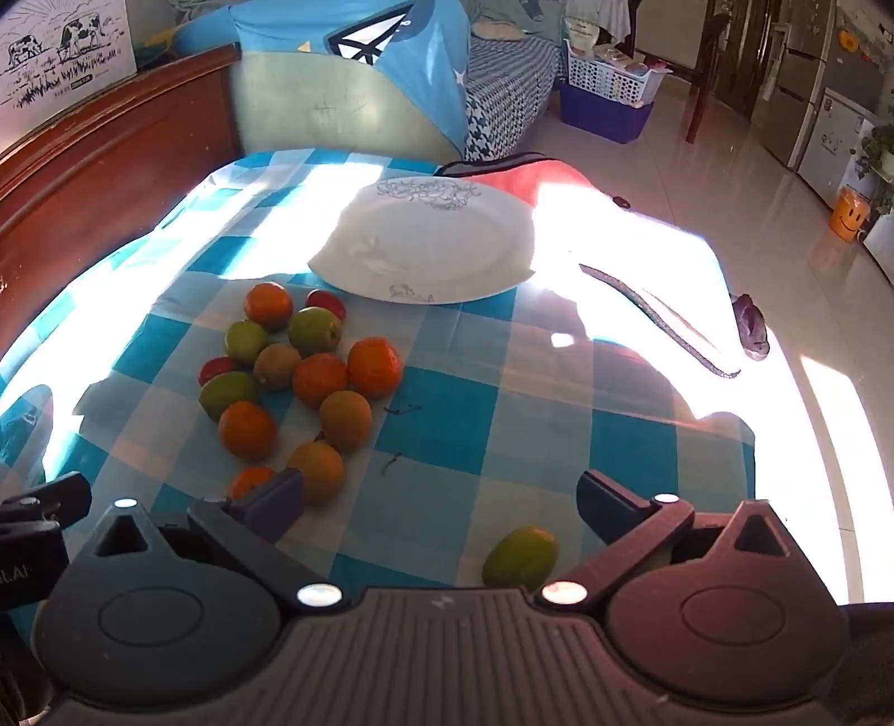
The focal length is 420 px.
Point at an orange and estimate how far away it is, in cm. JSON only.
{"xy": [374, 361], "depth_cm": 21.6}
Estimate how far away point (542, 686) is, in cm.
3.9
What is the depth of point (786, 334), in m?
0.788
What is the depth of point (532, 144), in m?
1.351
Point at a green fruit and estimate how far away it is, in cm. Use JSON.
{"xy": [523, 558], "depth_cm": 14.8}
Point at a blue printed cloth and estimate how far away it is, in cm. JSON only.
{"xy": [519, 396], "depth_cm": 23.6}
